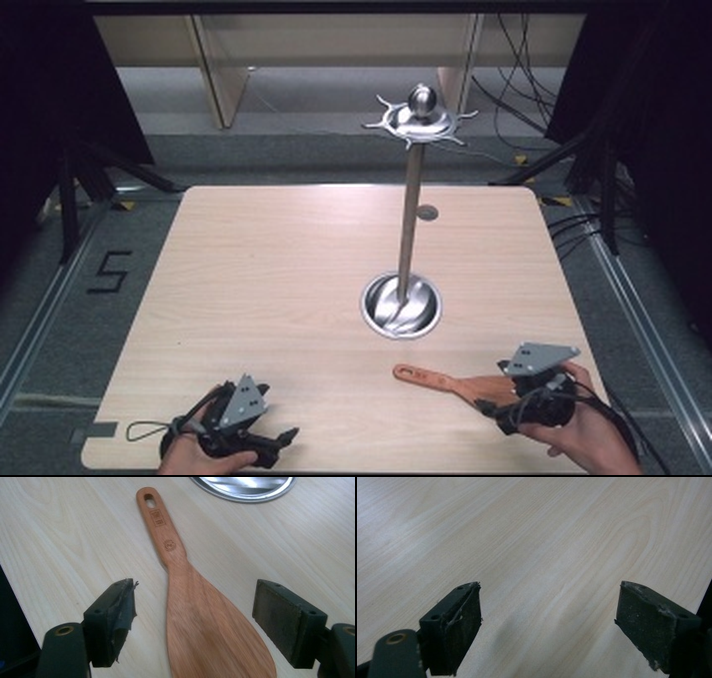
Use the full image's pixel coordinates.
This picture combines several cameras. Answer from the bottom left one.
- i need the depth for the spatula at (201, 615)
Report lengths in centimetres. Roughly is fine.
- 15cm
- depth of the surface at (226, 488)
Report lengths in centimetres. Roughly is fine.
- 21cm
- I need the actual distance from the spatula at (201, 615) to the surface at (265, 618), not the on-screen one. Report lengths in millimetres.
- 68mm
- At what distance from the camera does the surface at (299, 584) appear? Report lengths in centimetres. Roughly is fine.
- 17cm
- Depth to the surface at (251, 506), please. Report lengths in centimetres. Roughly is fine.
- 21cm
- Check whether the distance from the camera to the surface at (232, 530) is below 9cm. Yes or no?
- no
